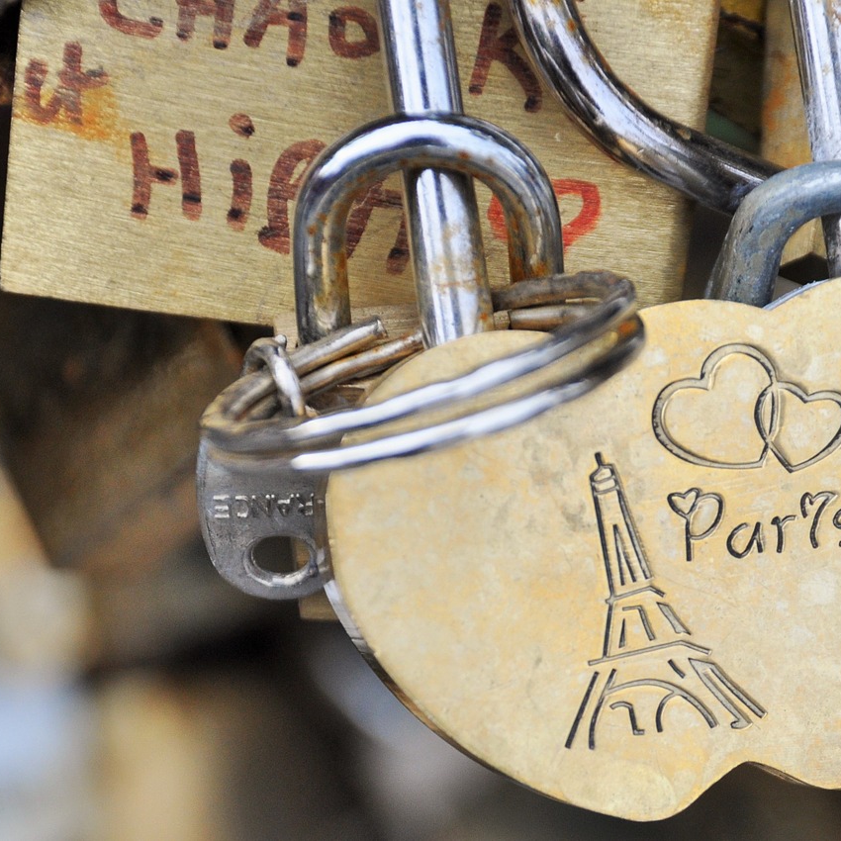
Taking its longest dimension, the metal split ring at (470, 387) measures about 1.1 inches.
